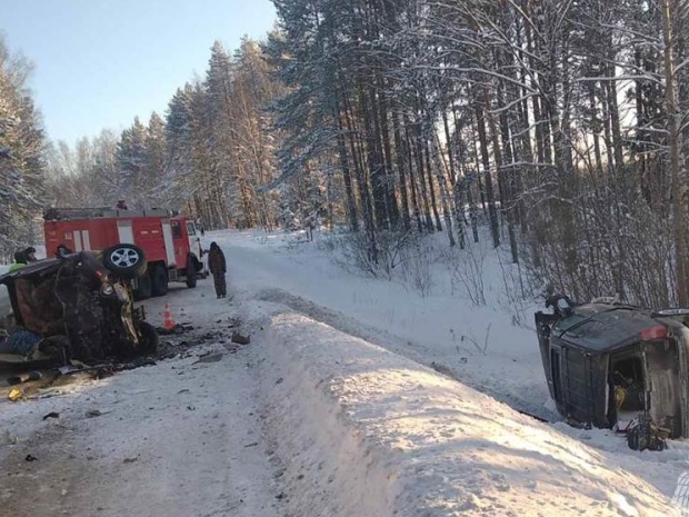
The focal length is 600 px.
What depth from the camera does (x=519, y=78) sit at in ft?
45.3

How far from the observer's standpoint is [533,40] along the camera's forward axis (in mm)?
12416

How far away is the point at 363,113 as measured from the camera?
31.0 m

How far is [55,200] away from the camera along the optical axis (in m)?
71.4

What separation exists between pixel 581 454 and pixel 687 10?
7690 millimetres

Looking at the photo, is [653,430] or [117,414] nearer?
[653,430]

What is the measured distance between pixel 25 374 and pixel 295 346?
4121 millimetres

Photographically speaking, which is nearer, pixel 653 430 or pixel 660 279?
pixel 653 430

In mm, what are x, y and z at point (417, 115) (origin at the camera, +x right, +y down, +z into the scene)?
(3304, -6460, 27113)

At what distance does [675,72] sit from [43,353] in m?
10.3

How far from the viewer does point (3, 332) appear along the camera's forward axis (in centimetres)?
1002

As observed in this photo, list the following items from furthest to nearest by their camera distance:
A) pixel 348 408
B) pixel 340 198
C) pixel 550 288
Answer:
pixel 340 198
pixel 550 288
pixel 348 408

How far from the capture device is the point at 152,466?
17.2ft

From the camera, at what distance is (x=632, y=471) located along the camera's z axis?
4585 millimetres

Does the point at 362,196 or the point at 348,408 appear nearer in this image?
the point at 348,408

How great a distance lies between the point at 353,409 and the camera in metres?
4.74

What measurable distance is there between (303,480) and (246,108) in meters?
54.0

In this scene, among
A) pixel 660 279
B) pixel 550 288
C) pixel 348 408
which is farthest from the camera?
pixel 550 288

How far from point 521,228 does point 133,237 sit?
1066 cm

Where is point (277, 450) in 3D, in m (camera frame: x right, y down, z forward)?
(-0.59, 1.70, 5.27)

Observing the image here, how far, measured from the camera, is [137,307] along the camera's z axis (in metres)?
10.6

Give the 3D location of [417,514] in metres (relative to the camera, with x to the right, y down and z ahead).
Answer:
(0.36, 1.27, 2.90)

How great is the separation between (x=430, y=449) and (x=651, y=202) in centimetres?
800
